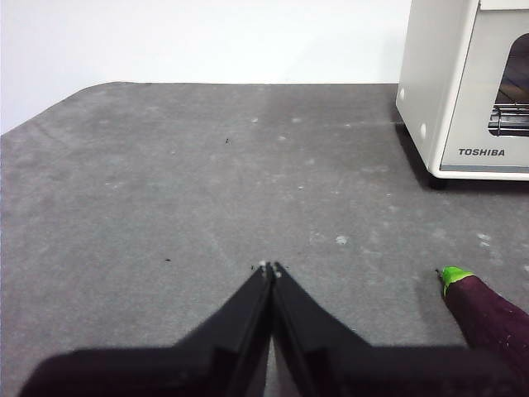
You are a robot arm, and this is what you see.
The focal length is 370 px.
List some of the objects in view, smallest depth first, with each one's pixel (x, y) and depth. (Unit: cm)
1. purple eggplant: [487, 320], 22.8 cm
2. white toaster oven: [462, 101], 32.8 cm

